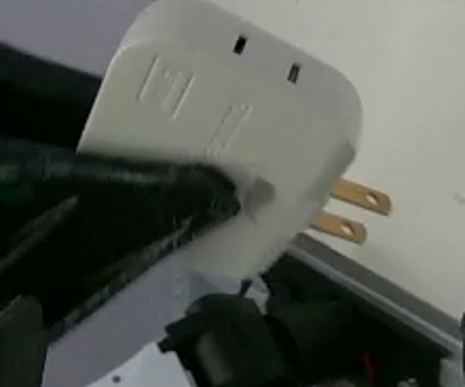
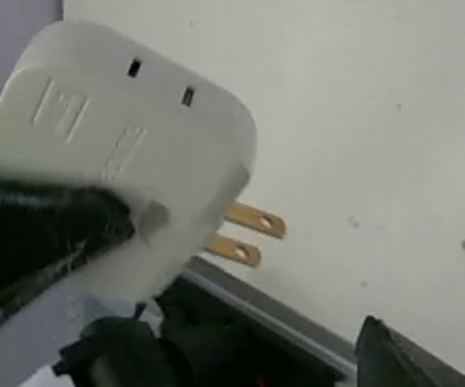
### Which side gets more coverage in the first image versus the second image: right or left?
Left.

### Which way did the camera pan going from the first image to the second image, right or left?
Right.

